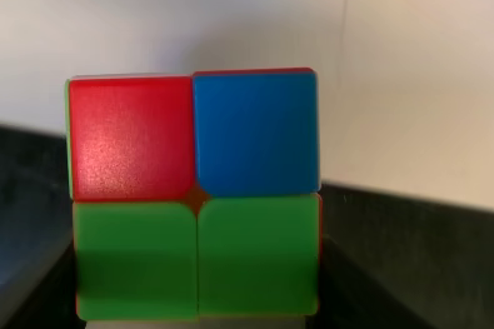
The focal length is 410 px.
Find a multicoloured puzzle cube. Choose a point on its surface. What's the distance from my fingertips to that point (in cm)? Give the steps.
Where the fingertips would meet: pixel (199, 238), depth ≈ 9.9 cm
Multicoloured puzzle cube: pixel (193, 146), depth ≈ 8.0 cm
Ahead = object depth - fingertip depth = 8.0 - 9.9 = -1.9 cm
Right of the fingertips ≈ -0.1 cm
Down from the fingertips ≈ -2.4 cm
Total distance = sqrt(ahead^2 + right^2 + down^2) = sqrt((-1.9)^2 + (-0.1)^2 + (-2.4)^2) = 3.1 cm
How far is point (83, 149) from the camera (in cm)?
8.0
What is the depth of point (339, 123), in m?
0.204
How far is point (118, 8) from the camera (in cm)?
19.3
